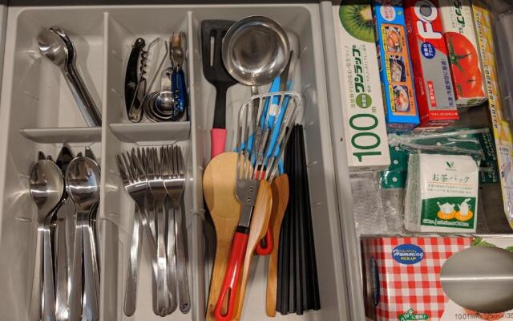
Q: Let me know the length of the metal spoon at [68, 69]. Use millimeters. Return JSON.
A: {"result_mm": 124}
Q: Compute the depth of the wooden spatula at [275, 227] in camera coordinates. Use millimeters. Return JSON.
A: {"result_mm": 565}
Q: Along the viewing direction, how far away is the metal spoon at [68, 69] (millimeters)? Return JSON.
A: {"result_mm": 586}
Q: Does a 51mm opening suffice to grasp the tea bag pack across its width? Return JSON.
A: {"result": false}
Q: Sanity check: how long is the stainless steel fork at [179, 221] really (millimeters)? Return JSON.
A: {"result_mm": 188}
